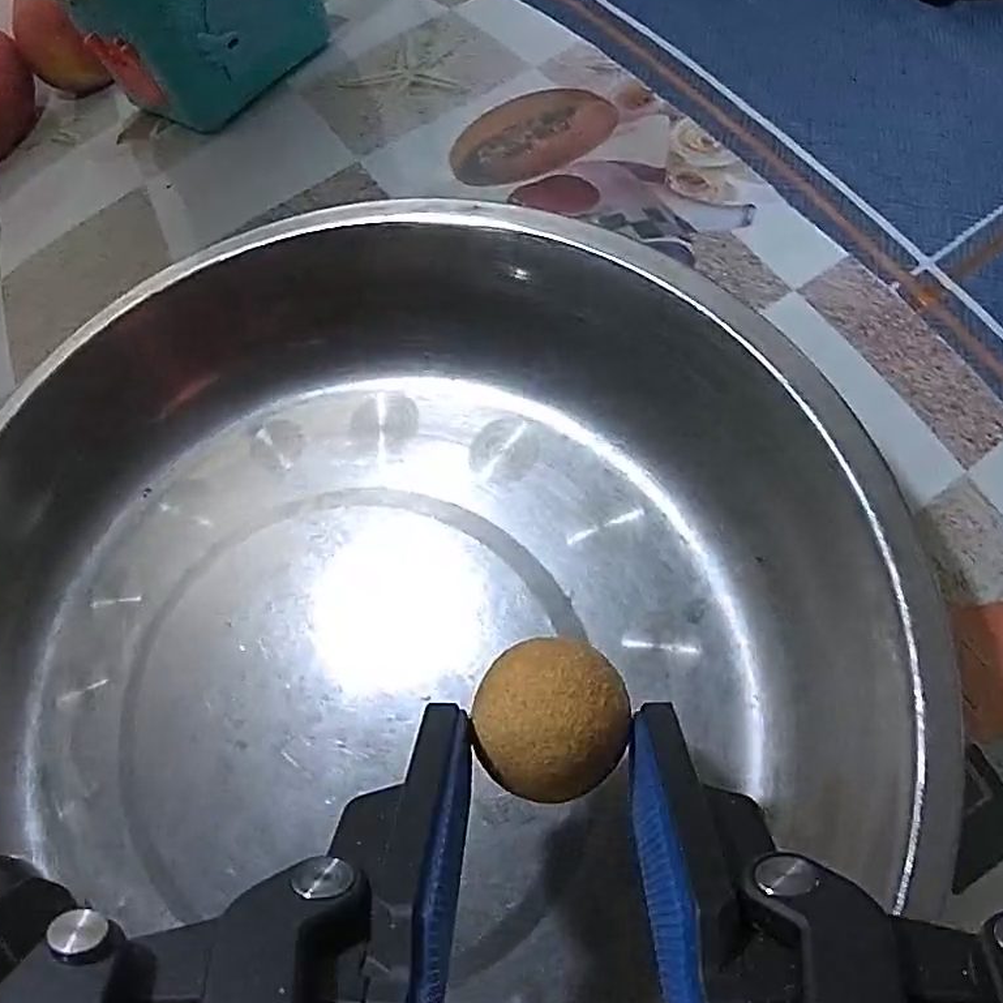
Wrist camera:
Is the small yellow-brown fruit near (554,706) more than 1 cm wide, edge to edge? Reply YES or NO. YES
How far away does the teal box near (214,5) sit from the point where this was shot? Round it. about 21 cm
